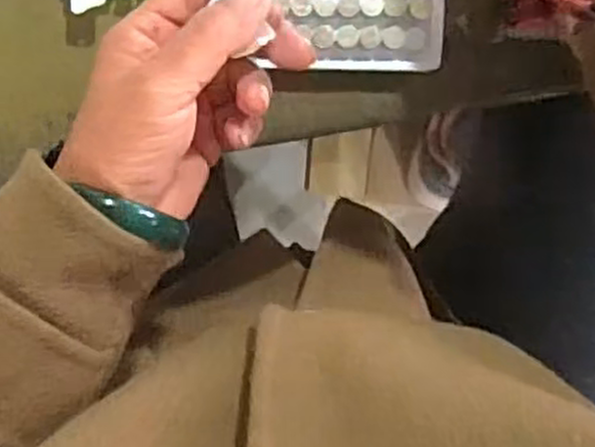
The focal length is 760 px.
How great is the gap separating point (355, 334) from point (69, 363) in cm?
11.3

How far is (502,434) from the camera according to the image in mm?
245

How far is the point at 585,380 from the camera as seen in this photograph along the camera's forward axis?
50.3cm

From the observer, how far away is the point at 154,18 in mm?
310

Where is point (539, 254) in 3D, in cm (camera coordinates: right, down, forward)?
(14.6, 1.9, 51.1)

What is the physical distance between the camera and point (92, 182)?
0.939ft

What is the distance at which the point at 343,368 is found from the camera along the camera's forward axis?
0.887ft

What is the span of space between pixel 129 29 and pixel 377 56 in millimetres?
142

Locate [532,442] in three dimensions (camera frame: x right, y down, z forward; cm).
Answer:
(6.6, 6.3, 24.1)

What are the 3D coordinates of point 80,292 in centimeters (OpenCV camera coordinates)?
(-8.8, 2.8, 29.7)

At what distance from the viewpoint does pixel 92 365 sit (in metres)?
0.308

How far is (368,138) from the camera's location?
0.923 m

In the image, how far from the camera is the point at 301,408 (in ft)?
0.858

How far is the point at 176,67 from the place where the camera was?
0.281 m

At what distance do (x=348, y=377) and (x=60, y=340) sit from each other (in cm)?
11.3
